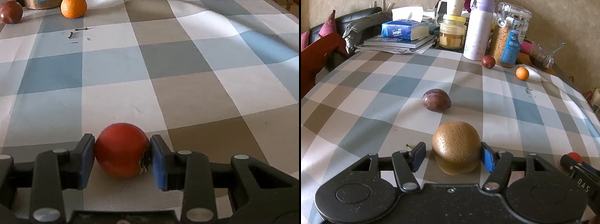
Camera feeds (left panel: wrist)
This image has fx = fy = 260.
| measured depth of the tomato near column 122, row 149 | 13 cm |
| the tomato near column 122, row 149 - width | 3 cm |
